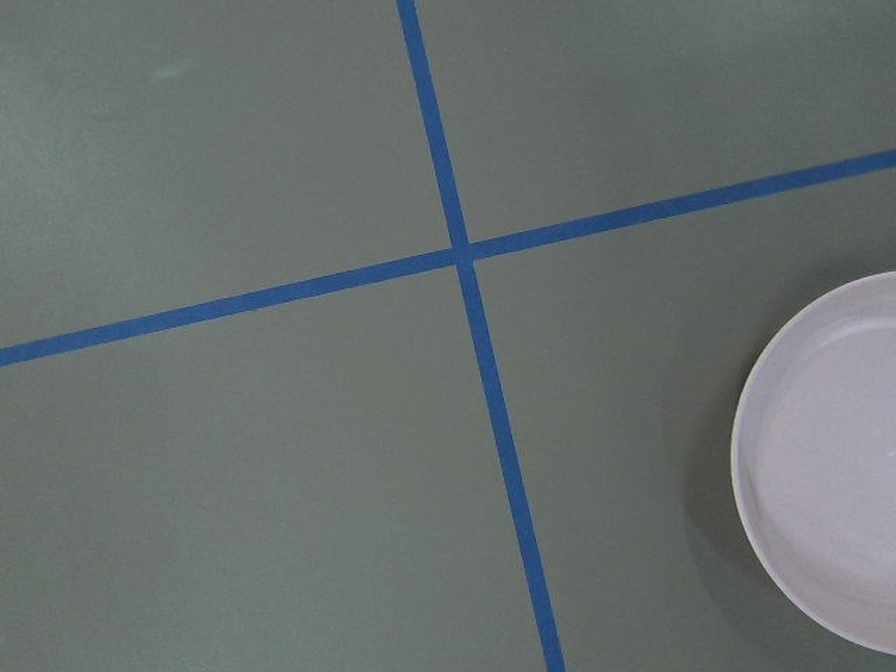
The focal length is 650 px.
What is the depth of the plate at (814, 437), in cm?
33.8
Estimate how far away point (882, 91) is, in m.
0.374
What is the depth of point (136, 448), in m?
0.376
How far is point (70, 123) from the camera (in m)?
0.386
